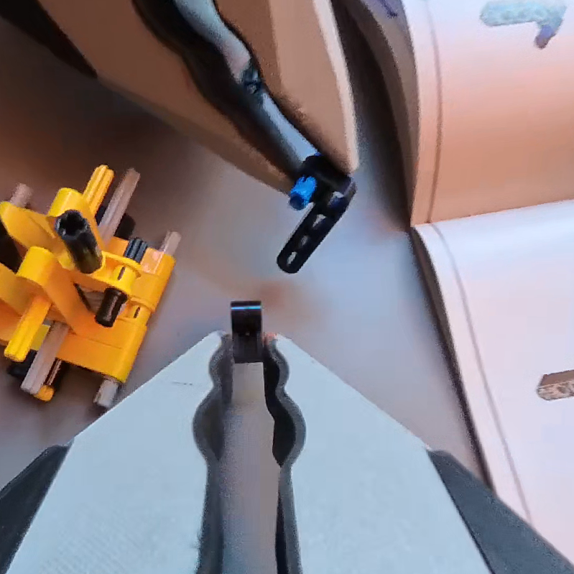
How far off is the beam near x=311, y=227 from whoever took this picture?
around 6.2 in

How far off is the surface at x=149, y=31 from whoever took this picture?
around 5.9 in

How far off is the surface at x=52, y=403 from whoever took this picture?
around 6.1 in

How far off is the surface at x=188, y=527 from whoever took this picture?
around 2.9 in

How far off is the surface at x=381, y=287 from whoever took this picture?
around 7.1 in

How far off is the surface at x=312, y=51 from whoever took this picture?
around 5.5 in

